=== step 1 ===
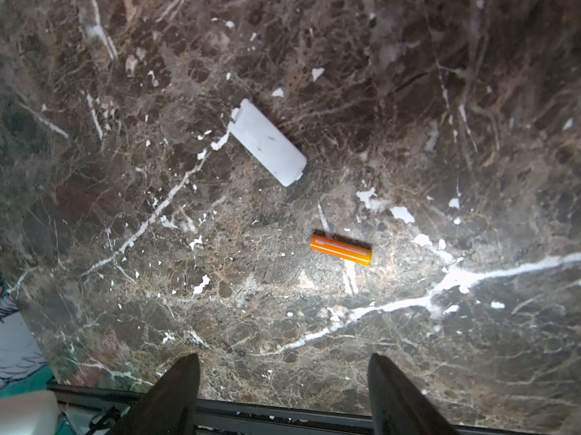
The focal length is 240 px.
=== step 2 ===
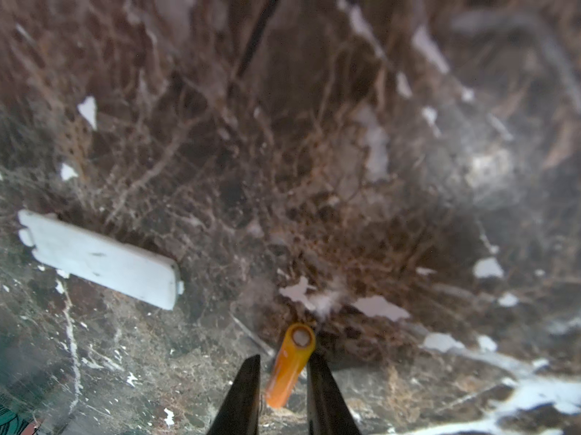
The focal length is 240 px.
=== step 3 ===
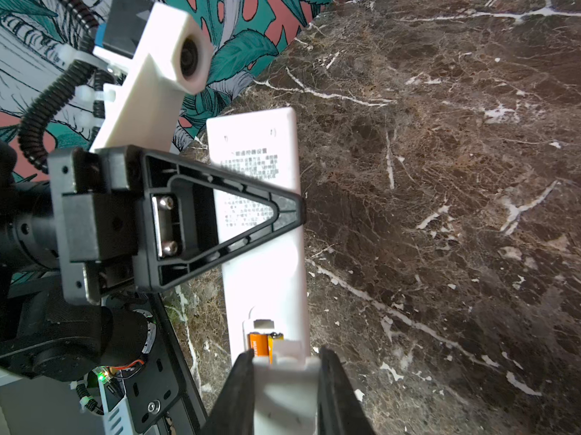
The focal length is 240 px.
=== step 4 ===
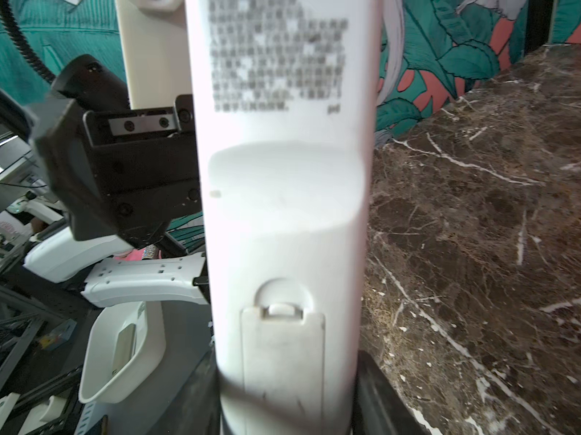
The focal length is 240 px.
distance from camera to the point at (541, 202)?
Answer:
It's 344mm away.
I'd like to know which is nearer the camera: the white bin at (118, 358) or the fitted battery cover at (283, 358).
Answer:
Should be the fitted battery cover.
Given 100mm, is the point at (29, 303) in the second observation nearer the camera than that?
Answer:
No.
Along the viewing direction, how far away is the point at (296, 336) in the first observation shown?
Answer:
It's about 216mm away.
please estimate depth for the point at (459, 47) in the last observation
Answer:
The camera is 573mm from the point at (459, 47) in the last observation.
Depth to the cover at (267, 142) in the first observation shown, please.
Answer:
I'd say 173mm.
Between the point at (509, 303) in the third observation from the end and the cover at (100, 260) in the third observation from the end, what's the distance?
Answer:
Looks like 129mm.
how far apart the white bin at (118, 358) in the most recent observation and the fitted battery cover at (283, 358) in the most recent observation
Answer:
They're about 648mm apart.
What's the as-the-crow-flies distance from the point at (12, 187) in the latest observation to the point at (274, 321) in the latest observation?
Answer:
About 930mm, straight-line.
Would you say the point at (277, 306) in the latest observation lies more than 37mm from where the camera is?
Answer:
Yes.
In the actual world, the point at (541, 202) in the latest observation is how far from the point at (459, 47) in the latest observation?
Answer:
Best guess: 410mm.
